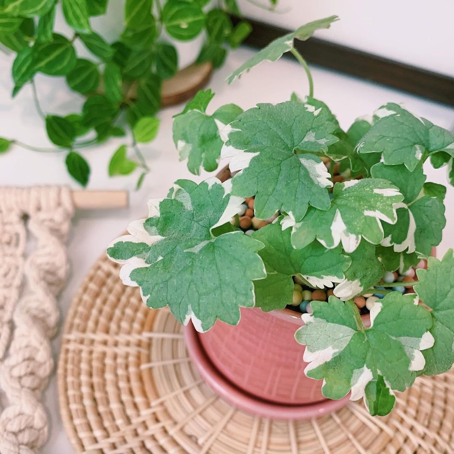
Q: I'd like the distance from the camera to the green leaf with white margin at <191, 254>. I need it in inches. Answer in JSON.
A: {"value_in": 14.3}
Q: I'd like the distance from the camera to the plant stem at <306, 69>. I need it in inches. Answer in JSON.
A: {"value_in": 17.3}
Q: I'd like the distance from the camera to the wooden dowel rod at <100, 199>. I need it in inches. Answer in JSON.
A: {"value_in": 23.1}
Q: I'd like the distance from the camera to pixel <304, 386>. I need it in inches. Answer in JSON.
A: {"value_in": 17.8}
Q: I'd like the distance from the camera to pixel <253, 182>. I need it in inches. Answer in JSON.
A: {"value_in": 14.2}
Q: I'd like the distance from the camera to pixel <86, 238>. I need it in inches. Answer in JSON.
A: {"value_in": 24.1}
